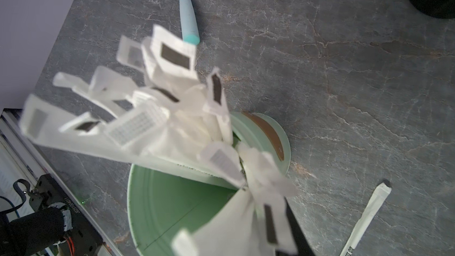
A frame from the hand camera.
how far till the fingertips are even with the mint-green cup at (x=158, y=216)
A) 2.9 centimetres
B) 4.4 centimetres
A)
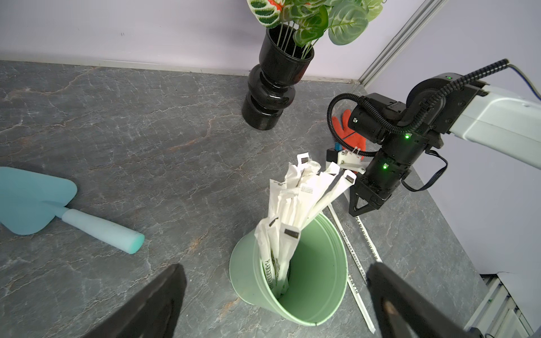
how far till the fingertips are even with the black vase at (x=279, y=72)
A) 54.4 centimetres
B) 100.3 centimetres
C) 29.5 centimetres
C)
